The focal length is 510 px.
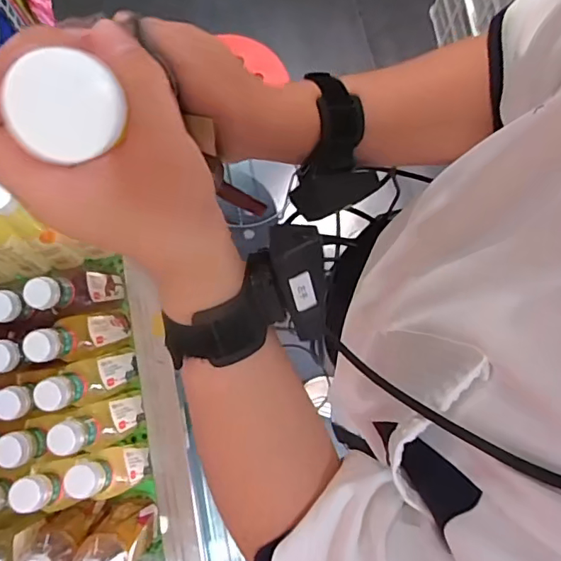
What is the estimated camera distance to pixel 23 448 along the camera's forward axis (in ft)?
2.10

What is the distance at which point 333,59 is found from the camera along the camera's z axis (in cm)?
189.1

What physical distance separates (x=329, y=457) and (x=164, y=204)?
20.4 cm

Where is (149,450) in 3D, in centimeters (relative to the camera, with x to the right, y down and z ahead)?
(-20.2, 26.0, 77.9)

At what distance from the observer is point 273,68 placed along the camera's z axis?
4.129 feet

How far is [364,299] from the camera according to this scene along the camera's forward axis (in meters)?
0.44

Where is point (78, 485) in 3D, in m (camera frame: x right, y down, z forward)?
(-0.241, 0.245, 0.605)

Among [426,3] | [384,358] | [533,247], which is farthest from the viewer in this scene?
[426,3]

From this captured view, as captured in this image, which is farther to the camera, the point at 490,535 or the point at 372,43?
the point at 372,43

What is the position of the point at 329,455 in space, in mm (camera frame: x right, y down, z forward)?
(32, 115, 334)

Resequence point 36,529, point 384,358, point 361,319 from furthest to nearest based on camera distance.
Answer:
point 36,529 → point 361,319 → point 384,358

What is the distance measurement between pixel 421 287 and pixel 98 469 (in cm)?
47.5

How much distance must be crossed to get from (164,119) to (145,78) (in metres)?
0.02

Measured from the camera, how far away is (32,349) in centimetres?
64.9

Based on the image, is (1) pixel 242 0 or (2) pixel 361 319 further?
(1) pixel 242 0

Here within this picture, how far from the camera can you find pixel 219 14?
1886mm

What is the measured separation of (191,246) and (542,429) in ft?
0.57

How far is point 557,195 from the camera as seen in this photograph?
0.28 m

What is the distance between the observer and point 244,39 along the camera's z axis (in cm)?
124.6

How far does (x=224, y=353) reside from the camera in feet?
0.90

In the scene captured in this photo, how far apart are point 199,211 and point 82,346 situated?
1.856 feet

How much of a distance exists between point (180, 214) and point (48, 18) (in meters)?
1.77

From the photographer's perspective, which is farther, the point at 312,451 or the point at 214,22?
the point at 214,22
